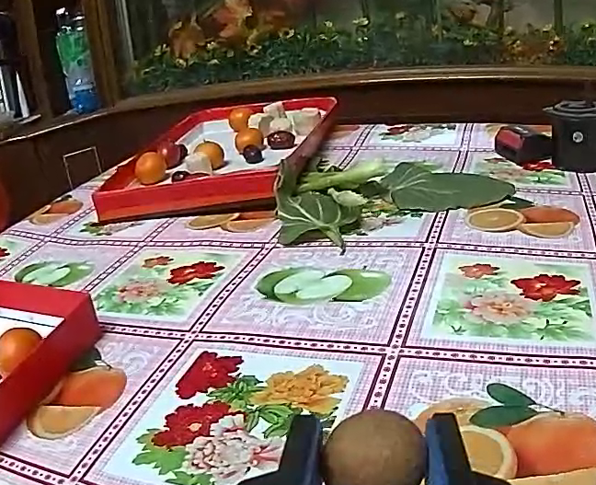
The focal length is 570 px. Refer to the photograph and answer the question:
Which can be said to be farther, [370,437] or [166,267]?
[166,267]

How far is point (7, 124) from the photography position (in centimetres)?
157.5

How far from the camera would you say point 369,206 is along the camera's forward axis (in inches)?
18.95

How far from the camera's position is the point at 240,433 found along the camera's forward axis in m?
0.245

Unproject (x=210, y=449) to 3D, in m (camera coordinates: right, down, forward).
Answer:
(-0.041, 0.090, 0.238)

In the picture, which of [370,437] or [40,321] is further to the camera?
[40,321]

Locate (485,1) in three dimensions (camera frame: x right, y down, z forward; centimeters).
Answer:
(43.2, -59.1, 122.8)

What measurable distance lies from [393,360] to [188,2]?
4.644 ft

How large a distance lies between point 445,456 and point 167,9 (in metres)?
1.598

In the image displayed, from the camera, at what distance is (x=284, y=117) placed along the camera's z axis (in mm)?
695

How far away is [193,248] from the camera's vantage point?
45.2 centimetres

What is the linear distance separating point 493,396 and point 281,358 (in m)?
0.111

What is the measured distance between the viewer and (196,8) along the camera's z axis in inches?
56.42

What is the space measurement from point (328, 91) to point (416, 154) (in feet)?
2.569

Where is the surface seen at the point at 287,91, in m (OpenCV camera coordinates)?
(-0.031, -0.367, 1.350)

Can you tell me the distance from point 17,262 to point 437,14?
1.147 m

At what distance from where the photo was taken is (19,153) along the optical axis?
148.9cm

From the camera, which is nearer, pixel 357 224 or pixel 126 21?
pixel 357 224

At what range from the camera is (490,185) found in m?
0.477

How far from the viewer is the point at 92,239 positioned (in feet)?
1.674

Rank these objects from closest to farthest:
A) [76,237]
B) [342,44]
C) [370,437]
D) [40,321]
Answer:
[370,437] < [40,321] < [76,237] < [342,44]

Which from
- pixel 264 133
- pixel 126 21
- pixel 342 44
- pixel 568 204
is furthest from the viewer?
pixel 126 21

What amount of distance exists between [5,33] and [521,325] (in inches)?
77.28
